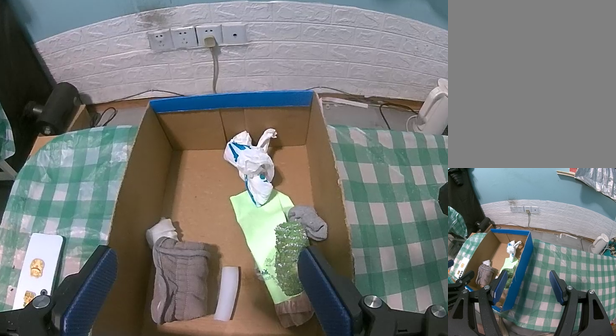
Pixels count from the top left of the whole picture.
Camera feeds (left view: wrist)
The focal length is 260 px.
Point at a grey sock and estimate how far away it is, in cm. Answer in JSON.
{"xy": [309, 221], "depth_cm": 27.3}
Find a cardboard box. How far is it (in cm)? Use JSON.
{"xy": [140, 188], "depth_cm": 31.5}
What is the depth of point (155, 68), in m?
0.909
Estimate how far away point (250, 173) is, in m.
0.328
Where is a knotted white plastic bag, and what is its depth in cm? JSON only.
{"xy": [252, 163], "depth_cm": 31.4}
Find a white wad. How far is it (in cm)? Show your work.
Pixel: (163, 230)
Opposite edges: (145, 236), (174, 227)
Size in pixels = √((174 - 145)² + (236 - 227)²) = 30 px
Real size ≈ 4.0 cm
Distance = focal length × real size / size in pixels = 260 × 4.0 / 30 = 34.7 cm
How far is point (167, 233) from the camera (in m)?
0.324
